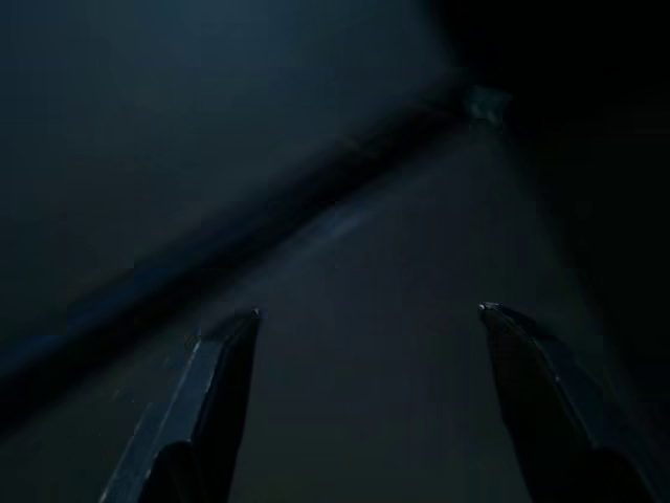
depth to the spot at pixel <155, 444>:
6.5 cm
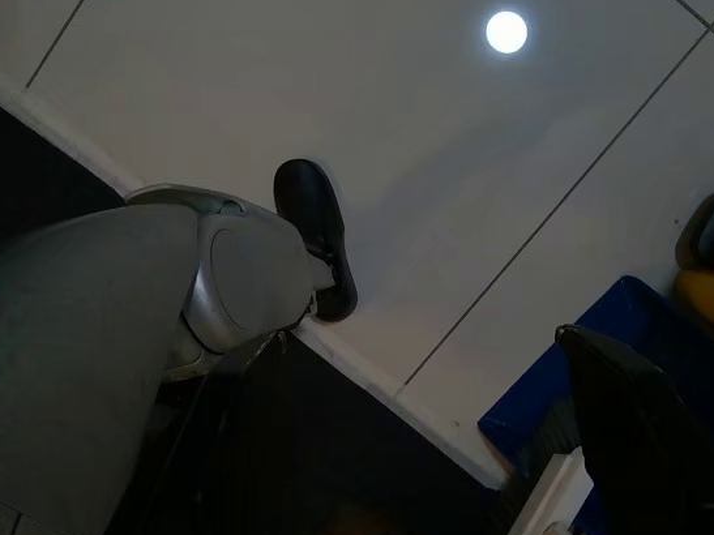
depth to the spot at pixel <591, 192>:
58.6 cm
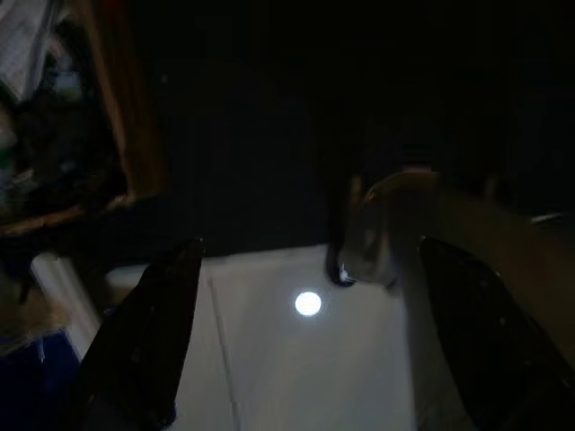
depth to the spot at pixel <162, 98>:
58.1 cm
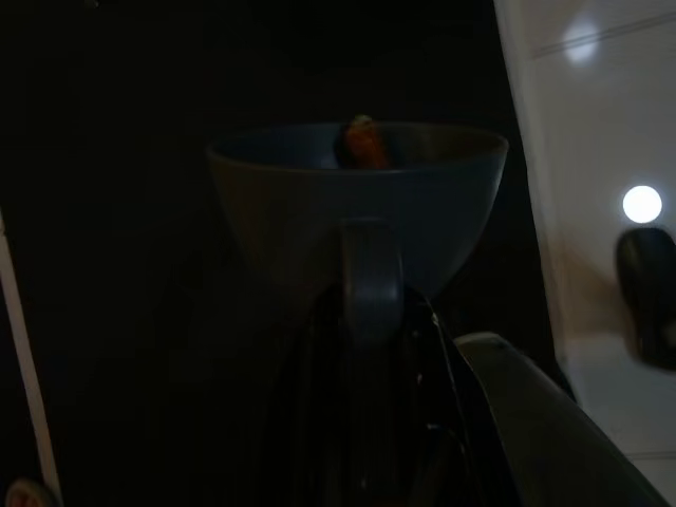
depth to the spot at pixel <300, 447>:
6.9 cm
